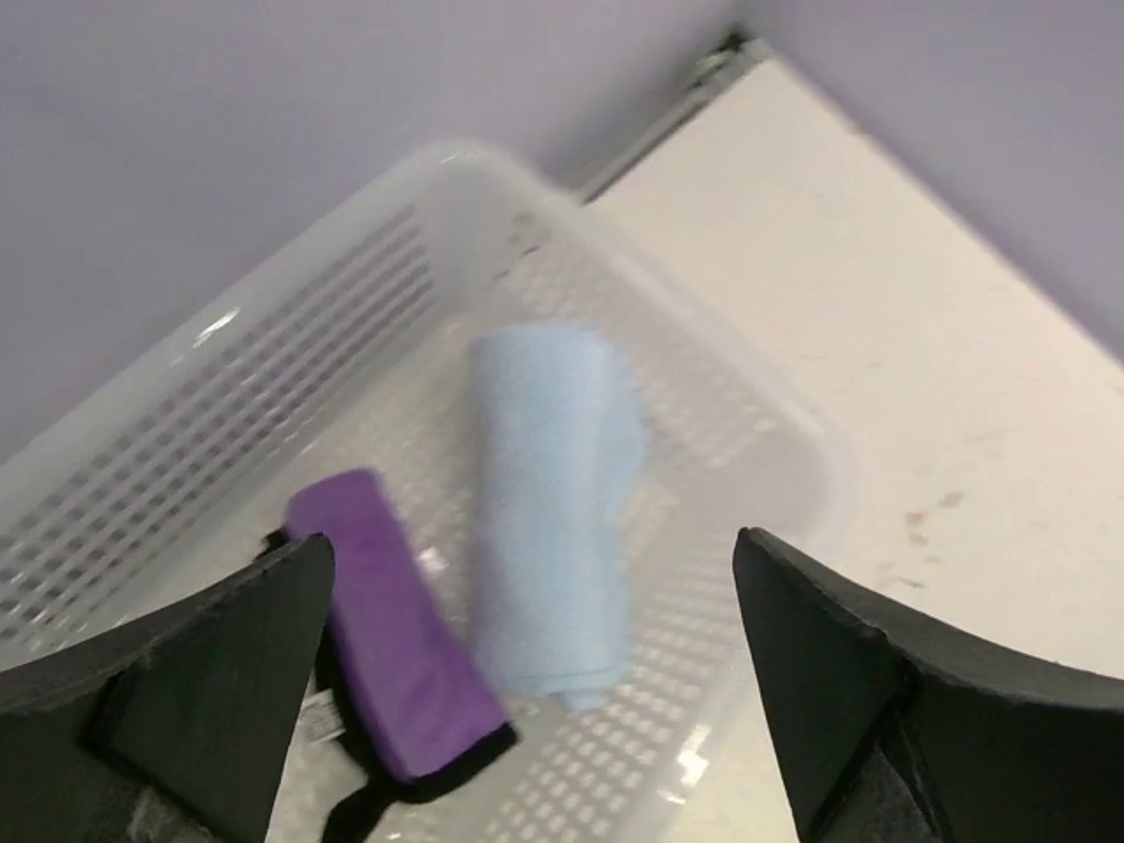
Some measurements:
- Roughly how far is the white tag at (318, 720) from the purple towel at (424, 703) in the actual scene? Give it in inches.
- 2.4in
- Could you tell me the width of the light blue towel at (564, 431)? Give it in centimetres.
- 6.7cm
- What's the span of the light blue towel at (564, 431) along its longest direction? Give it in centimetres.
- 16.6cm
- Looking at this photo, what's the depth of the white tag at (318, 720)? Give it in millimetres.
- 314mm
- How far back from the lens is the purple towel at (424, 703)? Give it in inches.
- 11.5in
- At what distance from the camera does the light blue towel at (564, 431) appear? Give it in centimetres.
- 31.5cm
